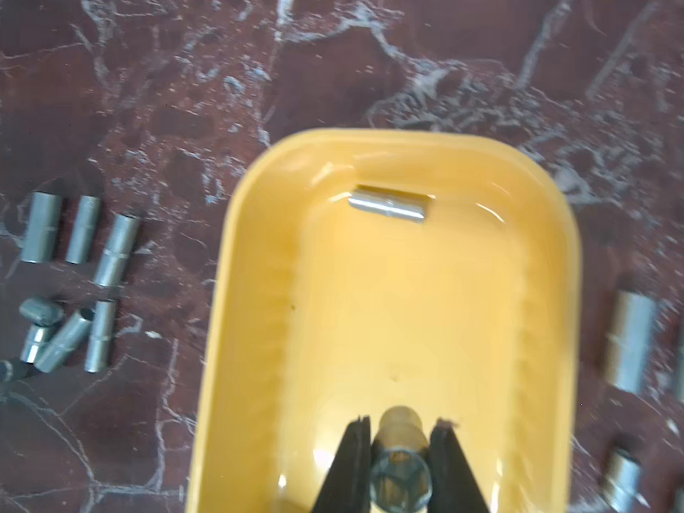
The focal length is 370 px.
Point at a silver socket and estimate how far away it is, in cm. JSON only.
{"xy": [400, 474], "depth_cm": 7.9}
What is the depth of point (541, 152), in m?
0.23
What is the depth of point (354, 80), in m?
0.25
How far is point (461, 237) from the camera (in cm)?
22.5
